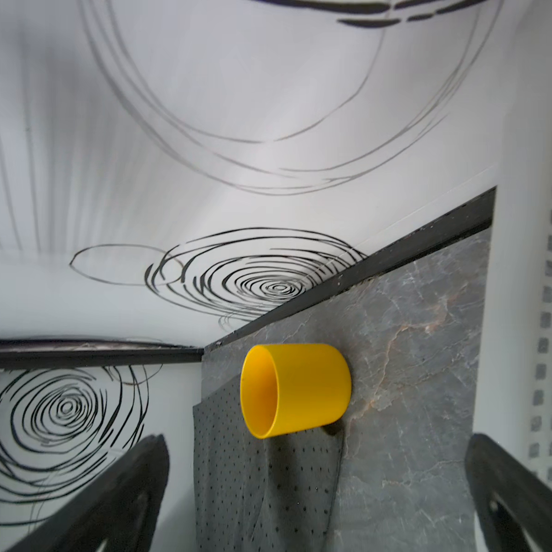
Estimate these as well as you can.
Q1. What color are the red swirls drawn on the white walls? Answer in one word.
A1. Black

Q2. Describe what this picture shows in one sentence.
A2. A tilted view from between two dark gripper fingers shows a yellow cup on a gray marble-patterned surface beside a dark dotted cloth or mat, with white walls covered in black swirls.

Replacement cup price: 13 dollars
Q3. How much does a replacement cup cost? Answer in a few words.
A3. 13 dollars

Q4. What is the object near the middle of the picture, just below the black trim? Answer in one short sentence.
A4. It is a yellow cup lying on its side in the view.

